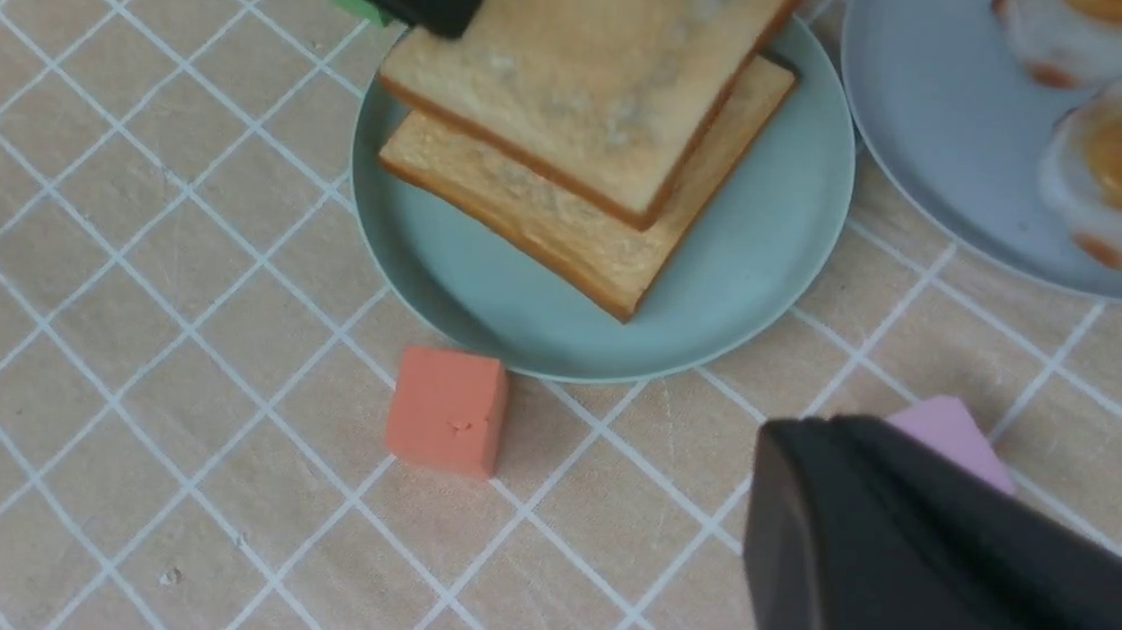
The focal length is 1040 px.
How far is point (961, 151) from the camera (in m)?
0.390
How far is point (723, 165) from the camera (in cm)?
38.4
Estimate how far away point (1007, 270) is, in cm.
36.2
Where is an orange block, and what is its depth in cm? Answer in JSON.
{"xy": [448, 404], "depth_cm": 35.1}
